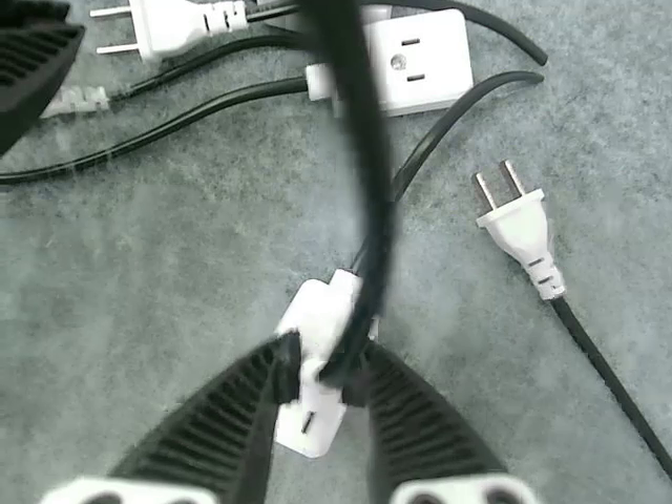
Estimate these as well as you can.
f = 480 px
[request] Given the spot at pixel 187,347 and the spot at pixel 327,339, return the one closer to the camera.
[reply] the spot at pixel 327,339
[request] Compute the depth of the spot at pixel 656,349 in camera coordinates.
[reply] ~181 millimeters
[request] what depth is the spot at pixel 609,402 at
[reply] ~176 millimeters
